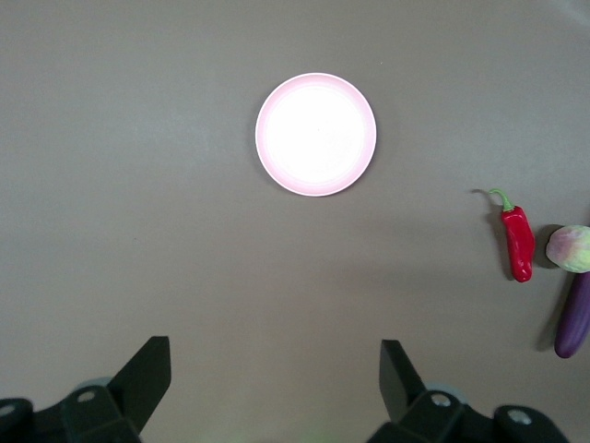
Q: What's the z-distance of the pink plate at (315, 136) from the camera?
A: It's roughly 60.1 cm from the lens.
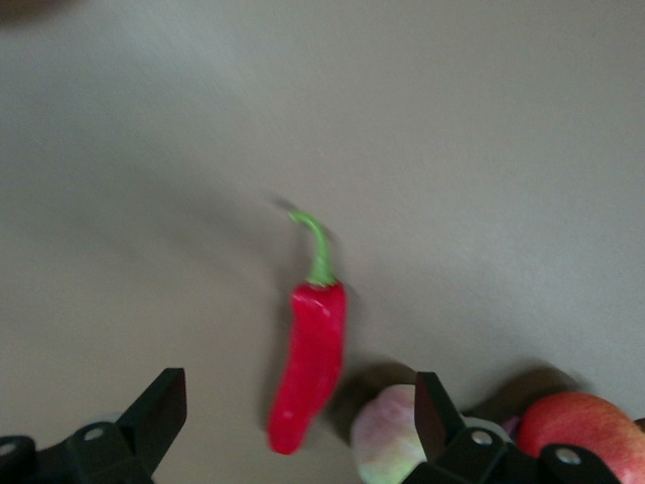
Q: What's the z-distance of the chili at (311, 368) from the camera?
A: It's roughly 24.8 cm from the lens.
